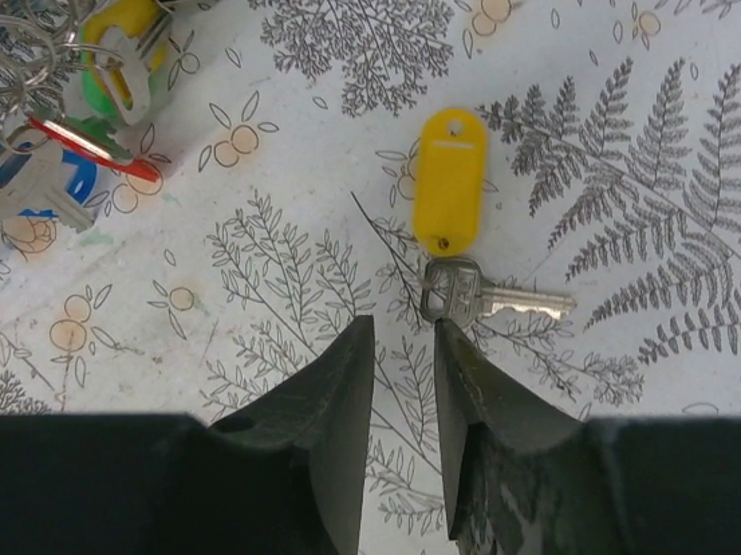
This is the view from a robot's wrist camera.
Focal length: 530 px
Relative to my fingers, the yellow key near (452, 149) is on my right.
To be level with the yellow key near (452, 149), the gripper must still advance 2.4 in.
